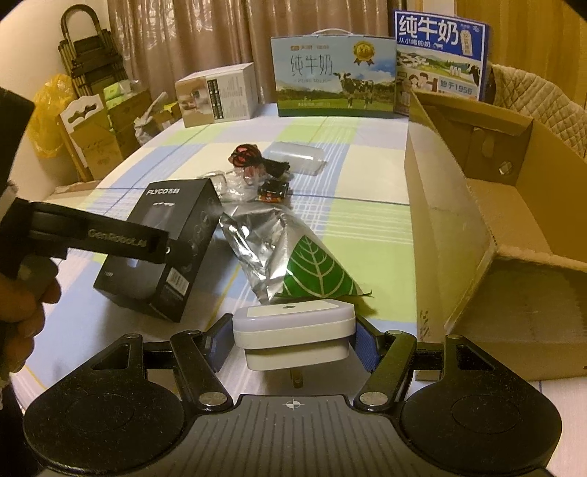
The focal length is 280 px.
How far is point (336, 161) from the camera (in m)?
0.42
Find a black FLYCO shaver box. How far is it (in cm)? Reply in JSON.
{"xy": [186, 209], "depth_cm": 23.4}
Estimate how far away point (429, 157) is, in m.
0.20
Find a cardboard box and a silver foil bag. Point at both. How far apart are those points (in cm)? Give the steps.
Cardboard box: pixel (219, 95), depth ≈ 56.3 cm
Silver foil bag: pixel (286, 262), depth ≈ 20.9 cm
Difference across the image ≈ 42.5 cm
Depth difference = 56.3 - 20.9 = 35.4 cm
Total distance = sqrt(difference across the image^2 + depth difference^2) = sqrt(42.5^2 + 35.4^2) = 55.3 cm
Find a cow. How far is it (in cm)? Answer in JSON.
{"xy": [349, 85], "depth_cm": 51.7}
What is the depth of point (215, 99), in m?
0.57
